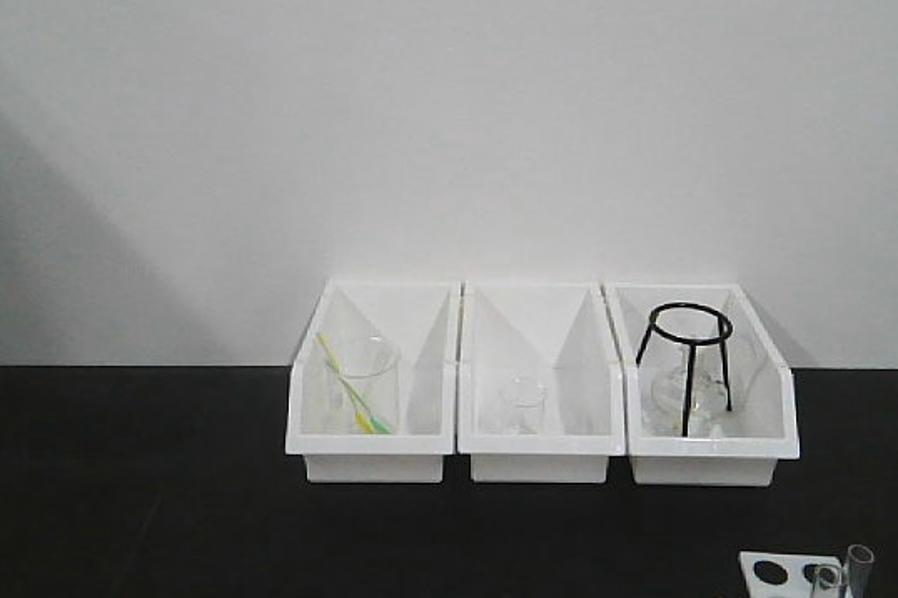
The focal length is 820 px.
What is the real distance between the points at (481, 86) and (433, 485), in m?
0.406
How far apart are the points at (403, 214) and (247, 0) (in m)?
0.268
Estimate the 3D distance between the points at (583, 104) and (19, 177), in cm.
61.4
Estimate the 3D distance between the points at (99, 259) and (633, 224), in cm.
60.6
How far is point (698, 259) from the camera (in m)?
0.923
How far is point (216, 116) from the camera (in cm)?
86.8
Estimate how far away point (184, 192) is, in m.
0.899
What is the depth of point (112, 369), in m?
0.994
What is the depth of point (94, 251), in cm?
93.5
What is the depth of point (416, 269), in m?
0.937
